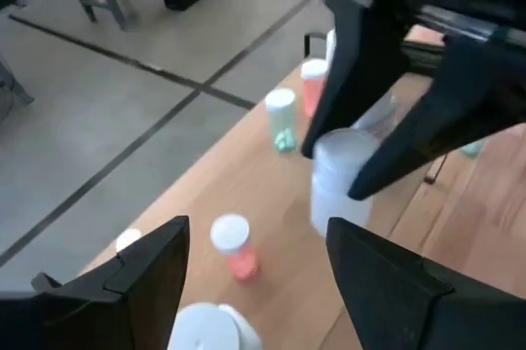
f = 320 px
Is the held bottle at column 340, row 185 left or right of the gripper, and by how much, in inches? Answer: right by 1.5 inches
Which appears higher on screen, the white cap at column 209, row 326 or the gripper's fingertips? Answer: the gripper's fingertips
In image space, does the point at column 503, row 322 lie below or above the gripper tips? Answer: below
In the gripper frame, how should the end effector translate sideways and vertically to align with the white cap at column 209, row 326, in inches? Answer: left by 0.9 inches, then down by 2.5 inches
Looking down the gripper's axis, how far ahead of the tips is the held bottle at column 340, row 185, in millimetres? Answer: 43 millimetres
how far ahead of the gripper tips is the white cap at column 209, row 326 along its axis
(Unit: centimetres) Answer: 2.2 centimetres
